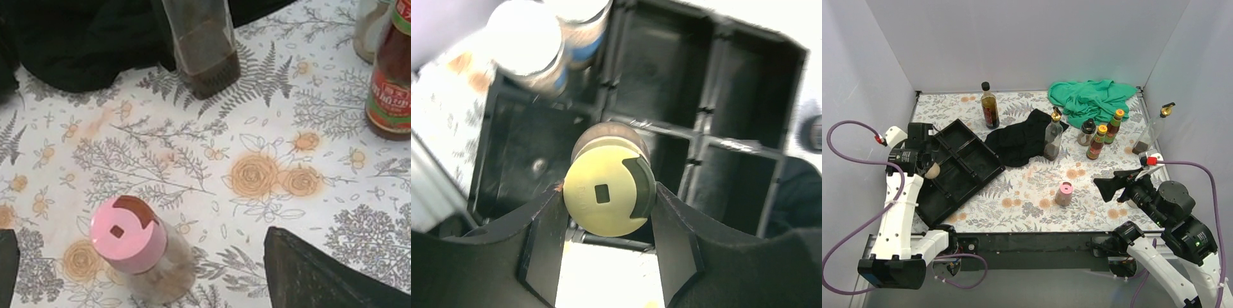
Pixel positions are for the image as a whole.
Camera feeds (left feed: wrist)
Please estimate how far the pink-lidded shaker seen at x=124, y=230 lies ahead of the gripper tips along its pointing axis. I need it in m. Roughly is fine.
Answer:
Approx. 0.10 m.
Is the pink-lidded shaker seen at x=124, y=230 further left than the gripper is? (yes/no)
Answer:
yes
